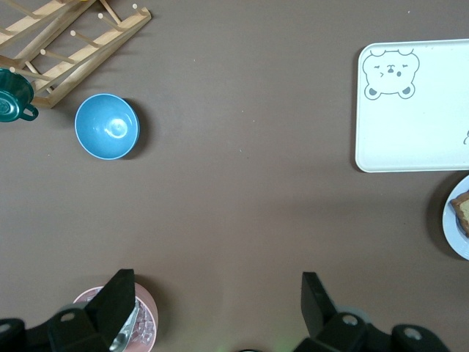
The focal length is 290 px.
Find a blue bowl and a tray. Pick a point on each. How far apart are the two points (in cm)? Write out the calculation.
Blue bowl: at (106, 121), depth ≈ 61.7 cm
Tray: at (412, 91), depth ≈ 59.2 cm
Gap in the image plane ≈ 65.7 cm
Depth gap = 61.7 - 59.2 = 2.5 cm
Straight-line distance = √(gap in the image plane² + depth gap²) = √(65.7² + 2.5²) = 65.7 cm
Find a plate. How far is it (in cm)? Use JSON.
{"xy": [456, 237], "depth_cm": 61.3}
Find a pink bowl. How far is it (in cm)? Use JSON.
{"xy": [142, 292], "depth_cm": 65.2}
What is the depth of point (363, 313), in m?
0.676
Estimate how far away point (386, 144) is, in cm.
61.2
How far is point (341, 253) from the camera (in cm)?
65.7
